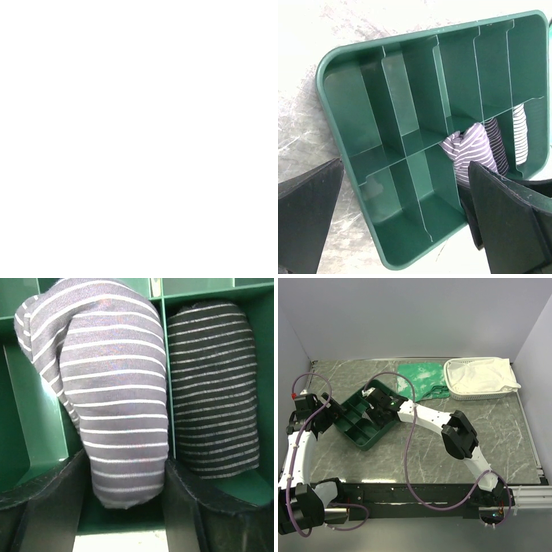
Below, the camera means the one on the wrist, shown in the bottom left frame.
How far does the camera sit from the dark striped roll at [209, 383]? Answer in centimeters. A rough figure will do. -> Close to 14 cm.
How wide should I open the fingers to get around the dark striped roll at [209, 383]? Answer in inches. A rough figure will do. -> About 2 in, judging by the image.
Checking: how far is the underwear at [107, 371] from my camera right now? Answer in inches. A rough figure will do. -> Roughly 4 in from the viewpoint.
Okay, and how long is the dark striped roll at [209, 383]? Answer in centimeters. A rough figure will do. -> Probably 10 cm.
